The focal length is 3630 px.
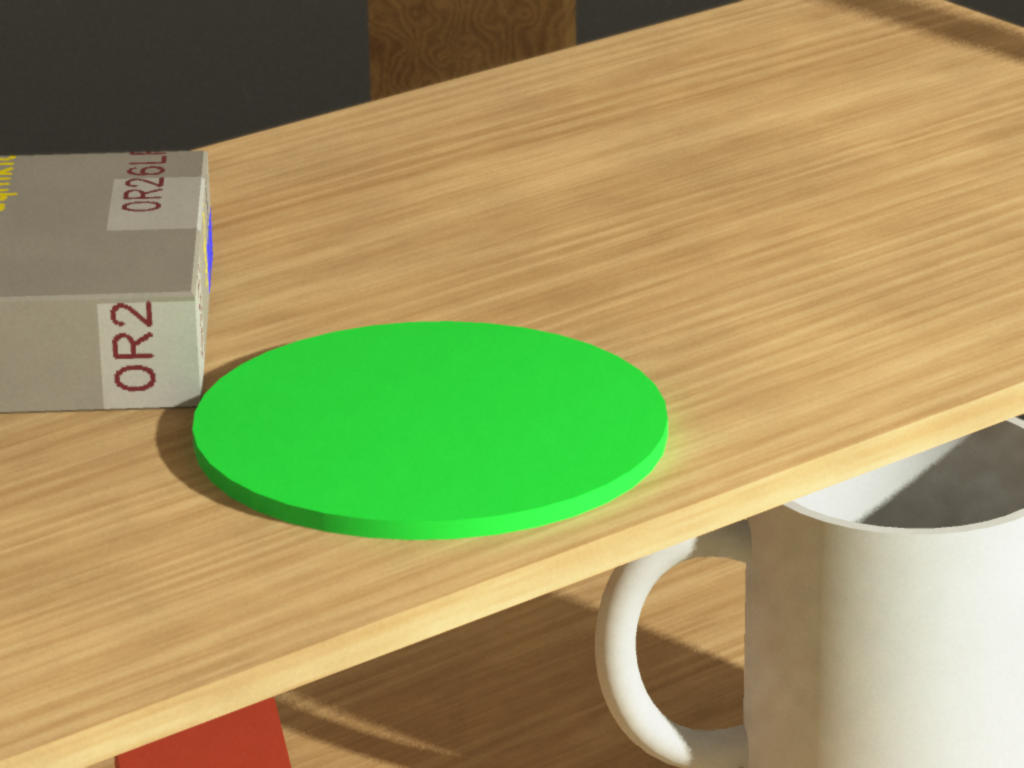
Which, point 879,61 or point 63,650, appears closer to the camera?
point 63,650

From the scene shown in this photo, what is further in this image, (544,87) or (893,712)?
(544,87)

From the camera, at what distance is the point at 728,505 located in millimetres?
714

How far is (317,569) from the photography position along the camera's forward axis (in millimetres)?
684

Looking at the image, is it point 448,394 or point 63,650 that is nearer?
point 63,650

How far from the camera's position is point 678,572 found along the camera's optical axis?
3.359ft

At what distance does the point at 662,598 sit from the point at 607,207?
0.620 ft

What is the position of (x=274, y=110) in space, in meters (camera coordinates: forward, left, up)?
(3.622, 0.237, 0.273)

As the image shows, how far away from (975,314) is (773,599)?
9.8 centimetres

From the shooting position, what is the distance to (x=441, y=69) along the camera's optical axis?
11.536ft

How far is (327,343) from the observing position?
771 mm

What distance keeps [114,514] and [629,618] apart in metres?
0.19

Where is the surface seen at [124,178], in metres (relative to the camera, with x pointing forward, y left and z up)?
(0.799, 0.085, 0.045)

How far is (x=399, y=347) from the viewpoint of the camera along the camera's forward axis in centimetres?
76.8

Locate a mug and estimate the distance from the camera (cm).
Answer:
[859,621], 83.7 cm

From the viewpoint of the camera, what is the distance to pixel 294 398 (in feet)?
2.45

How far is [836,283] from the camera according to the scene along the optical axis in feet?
2.65

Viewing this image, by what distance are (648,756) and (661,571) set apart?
86 mm
